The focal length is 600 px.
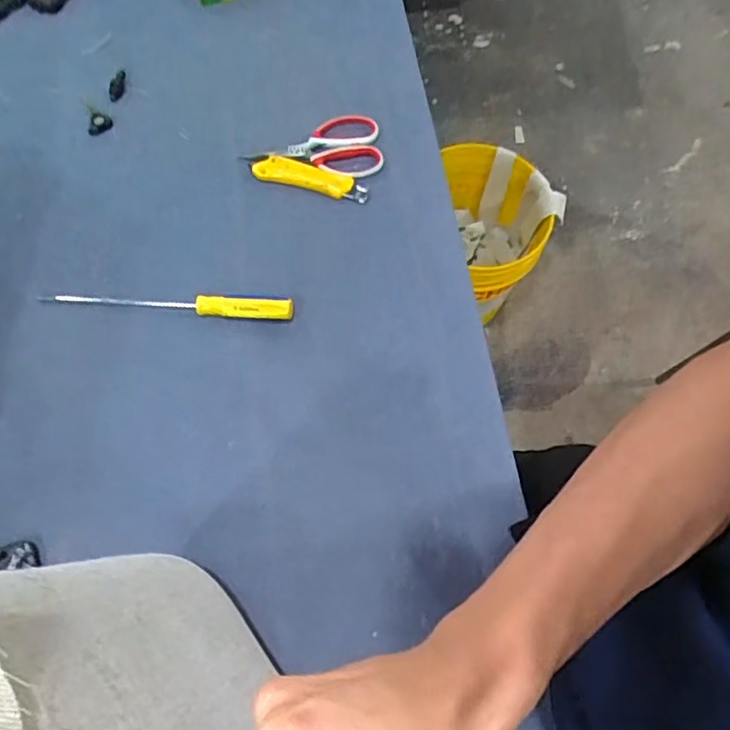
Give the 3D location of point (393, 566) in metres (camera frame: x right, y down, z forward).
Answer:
(0.030, 0.212, 0.632)

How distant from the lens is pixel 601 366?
1.56m

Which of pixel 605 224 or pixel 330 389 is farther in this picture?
pixel 605 224

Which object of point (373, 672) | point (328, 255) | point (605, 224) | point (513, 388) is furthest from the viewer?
point (605, 224)

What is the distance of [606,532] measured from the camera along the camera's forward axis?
286 millimetres

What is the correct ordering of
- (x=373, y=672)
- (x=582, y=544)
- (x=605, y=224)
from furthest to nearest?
1. (x=605, y=224)
2. (x=582, y=544)
3. (x=373, y=672)

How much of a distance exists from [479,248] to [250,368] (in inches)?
37.45

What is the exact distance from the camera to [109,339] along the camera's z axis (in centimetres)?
72.0

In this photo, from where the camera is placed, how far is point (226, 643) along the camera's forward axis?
489 mm

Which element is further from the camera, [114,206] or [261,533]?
[114,206]

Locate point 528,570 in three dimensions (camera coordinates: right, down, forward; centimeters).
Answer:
(7.8, 9.8, 28.5)

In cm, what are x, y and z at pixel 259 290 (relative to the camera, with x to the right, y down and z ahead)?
(-13.4, -9.5, 76.2)

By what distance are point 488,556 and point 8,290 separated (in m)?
0.66

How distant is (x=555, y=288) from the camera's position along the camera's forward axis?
64.51 inches

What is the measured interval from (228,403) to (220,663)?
0.30 meters

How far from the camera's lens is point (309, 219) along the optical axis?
2.647 feet

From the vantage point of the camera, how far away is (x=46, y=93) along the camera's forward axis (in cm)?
86.2

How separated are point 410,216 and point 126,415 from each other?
17.13 inches

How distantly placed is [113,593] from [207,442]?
11.19 inches

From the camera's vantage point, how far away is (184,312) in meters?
0.73

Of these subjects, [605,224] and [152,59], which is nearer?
[152,59]

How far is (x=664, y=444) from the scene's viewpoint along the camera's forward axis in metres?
0.31

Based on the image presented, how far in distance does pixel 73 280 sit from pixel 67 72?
0.36m
